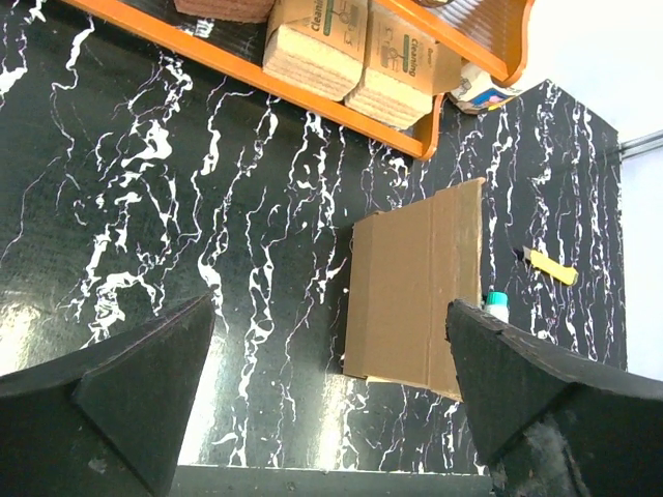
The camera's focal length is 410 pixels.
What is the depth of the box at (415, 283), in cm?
38.8
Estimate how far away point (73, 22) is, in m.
0.377
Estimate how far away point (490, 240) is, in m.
0.616
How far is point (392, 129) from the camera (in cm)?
51.8
